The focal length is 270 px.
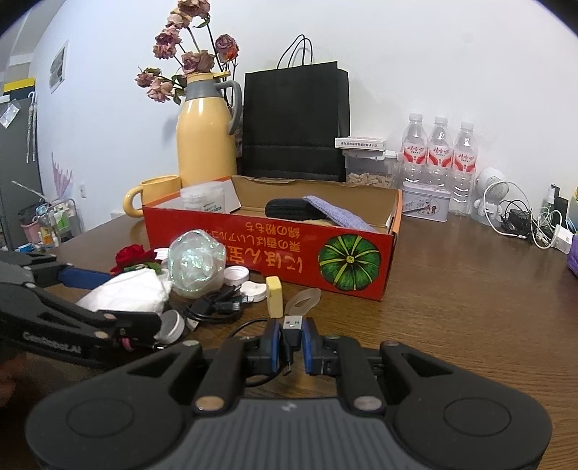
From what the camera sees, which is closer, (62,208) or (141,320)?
(141,320)

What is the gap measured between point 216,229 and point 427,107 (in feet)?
1.868

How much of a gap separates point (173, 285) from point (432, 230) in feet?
1.417

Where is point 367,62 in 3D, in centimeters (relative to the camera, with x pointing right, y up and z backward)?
(19.1, 49.1, -51.0)

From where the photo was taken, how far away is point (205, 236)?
0.800 ft

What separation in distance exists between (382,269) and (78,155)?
5.849ft

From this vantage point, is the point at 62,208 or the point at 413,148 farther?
the point at 62,208

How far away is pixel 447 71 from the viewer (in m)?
0.438

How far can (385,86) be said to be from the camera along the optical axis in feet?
1.715

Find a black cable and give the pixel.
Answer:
[290, 325]

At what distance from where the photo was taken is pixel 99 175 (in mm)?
1127

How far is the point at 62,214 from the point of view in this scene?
1.220 metres

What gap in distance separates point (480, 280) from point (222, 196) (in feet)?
1.234

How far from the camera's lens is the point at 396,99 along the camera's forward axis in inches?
20.80

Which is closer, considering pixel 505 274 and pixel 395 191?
pixel 505 274

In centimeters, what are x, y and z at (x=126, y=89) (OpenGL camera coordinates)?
(-72.0, 74.9, -83.5)

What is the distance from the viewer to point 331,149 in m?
0.540

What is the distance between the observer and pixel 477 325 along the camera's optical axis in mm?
207
